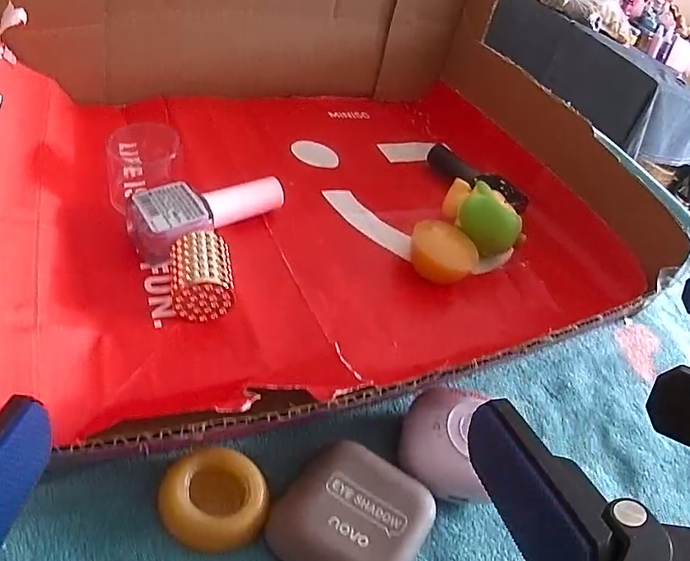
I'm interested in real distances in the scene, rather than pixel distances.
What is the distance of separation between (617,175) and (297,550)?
0.926ft

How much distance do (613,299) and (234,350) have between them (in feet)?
0.759

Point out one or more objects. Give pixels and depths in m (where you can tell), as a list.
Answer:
- gold beaded cylinder (203,280): 0.191 m
- cardboard tray (543,102): 0.331 m
- grey eye shadow case (349,521): 0.149 m
- orange cup (442,251): 0.255 m
- green toy (487,218): 0.271 m
- clear cup (142,152)

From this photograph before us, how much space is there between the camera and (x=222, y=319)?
207mm

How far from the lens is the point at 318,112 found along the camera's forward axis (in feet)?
1.204

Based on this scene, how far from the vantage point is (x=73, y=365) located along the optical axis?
164mm

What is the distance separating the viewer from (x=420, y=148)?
1.217 ft

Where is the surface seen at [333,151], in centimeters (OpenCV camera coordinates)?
(-0.7, -8.6, 33.4)

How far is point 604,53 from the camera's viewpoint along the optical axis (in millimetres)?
1047

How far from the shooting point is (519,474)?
9.0cm

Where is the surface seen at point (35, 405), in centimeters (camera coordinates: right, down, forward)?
(-6.5, 2.8, 9.2)

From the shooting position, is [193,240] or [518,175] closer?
[193,240]

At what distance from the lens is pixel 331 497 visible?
6.03 inches

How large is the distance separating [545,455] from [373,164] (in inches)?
10.72

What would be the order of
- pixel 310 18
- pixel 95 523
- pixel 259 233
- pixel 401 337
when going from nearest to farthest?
pixel 95 523, pixel 401 337, pixel 259 233, pixel 310 18

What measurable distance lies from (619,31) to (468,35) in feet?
4.095

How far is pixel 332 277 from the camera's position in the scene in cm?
24.3

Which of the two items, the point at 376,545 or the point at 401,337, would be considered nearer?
the point at 376,545
